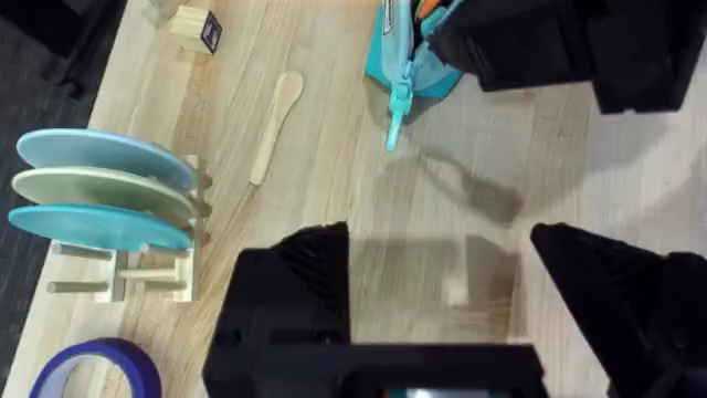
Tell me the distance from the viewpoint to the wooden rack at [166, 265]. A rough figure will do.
0.35 m
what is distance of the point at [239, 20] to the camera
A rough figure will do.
0.39 m
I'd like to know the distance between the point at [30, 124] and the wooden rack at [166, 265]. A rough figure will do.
1.41 m
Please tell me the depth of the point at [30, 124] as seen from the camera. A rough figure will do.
1.36 m
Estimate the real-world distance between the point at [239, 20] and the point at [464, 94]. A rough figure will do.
0.23 m
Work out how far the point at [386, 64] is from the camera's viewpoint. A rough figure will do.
0.33 m
